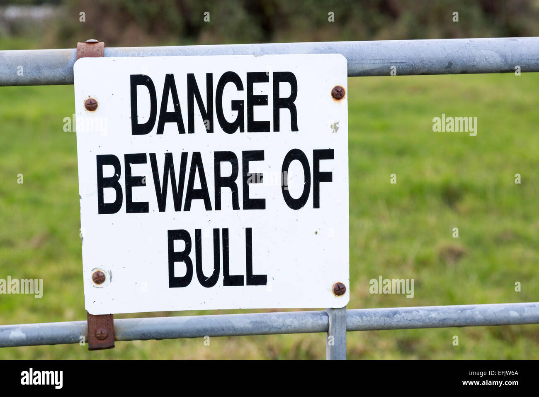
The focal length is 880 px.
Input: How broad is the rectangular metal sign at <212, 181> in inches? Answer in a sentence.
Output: Width-wise, the rectangular metal sign at <212, 181> comes in at 12.2 inches.
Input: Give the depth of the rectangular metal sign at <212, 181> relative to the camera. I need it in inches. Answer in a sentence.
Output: Along the camera's viewing axis, the rectangular metal sign at <212, 181> is 40.1 inches out.
